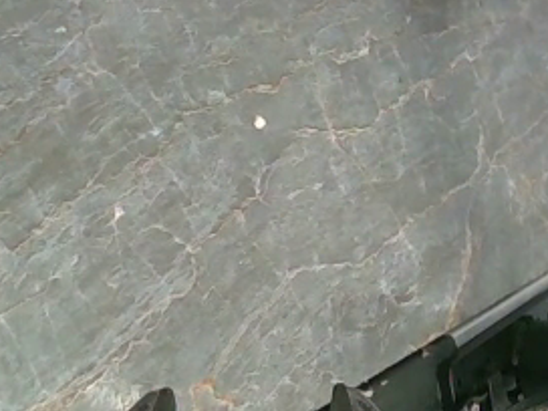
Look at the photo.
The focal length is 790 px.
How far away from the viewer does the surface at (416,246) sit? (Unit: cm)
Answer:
Approximately 49cm.
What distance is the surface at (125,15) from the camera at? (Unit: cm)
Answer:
Approximately 34cm.
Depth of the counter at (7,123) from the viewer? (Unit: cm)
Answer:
Approximately 29cm.
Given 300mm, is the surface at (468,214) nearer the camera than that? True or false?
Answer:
False.
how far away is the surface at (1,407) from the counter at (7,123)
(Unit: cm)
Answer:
Approximately 10cm.
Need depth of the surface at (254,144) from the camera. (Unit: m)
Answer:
Approximately 0.39m.
